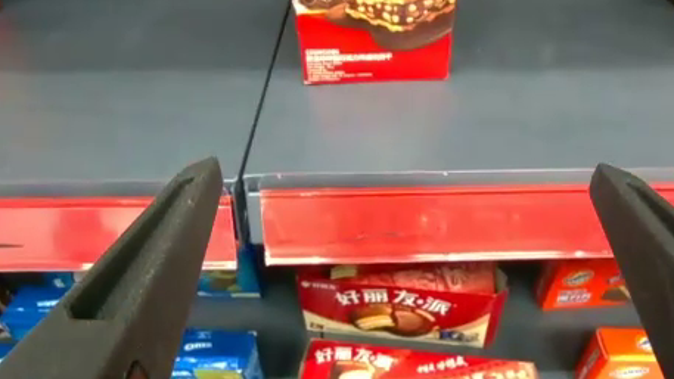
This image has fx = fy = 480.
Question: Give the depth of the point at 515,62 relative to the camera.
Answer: 34.9cm

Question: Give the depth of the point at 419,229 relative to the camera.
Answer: 26.4cm

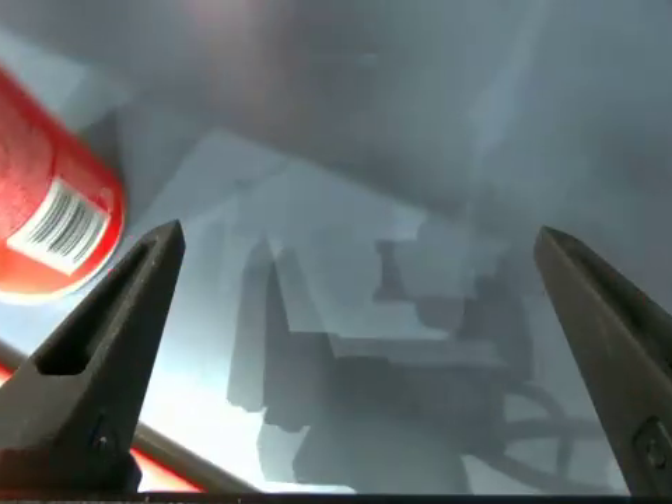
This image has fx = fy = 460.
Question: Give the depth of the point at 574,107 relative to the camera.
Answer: 21.6cm

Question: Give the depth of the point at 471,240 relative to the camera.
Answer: 19.3cm

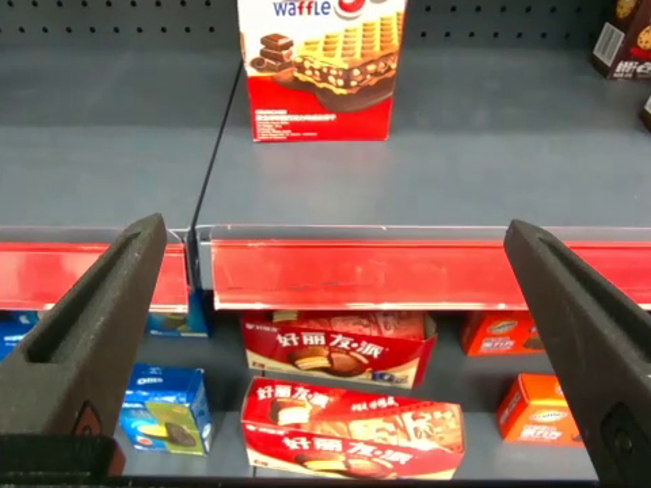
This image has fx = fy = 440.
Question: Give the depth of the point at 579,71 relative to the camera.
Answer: 44.4cm

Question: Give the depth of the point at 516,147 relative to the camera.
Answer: 33.5cm

